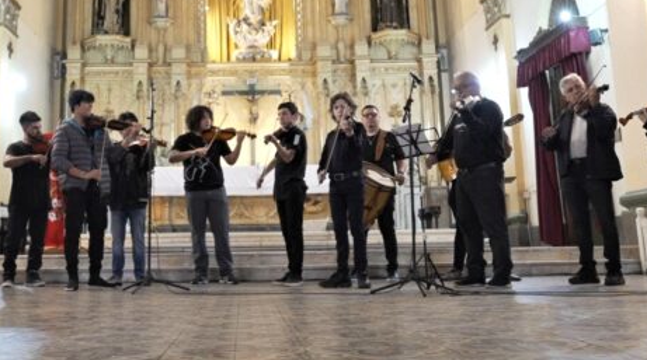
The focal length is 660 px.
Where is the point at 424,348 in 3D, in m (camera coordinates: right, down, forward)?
(0.27, 0.44, 1.74)

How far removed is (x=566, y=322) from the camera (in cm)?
222

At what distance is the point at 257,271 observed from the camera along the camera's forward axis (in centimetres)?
591

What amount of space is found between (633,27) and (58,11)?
406 inches

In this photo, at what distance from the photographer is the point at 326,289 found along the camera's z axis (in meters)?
4.45

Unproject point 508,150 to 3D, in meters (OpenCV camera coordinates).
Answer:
(1.16, -0.18, 4.03)

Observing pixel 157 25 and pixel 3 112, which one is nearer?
pixel 3 112

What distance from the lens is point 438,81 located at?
12214 millimetres

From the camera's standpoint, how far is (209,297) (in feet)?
12.8

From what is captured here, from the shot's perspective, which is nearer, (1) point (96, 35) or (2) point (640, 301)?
(2) point (640, 301)

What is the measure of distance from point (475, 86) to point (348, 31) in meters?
8.71

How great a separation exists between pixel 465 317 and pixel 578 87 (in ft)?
7.87

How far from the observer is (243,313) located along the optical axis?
114 inches

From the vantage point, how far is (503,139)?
407 centimetres

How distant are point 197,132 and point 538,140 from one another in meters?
5.04

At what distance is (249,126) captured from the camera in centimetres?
1229

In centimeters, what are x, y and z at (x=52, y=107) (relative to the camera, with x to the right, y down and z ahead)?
(-482, -132, 1211)

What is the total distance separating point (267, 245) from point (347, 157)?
11.6 feet

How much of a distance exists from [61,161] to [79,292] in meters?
0.90

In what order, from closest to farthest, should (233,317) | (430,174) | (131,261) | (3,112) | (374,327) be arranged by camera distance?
(374,327), (233,317), (131,261), (3,112), (430,174)

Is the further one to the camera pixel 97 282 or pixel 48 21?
pixel 48 21

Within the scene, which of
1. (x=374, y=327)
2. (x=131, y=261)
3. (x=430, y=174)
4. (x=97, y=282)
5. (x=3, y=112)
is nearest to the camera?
(x=374, y=327)

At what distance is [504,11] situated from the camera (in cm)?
944
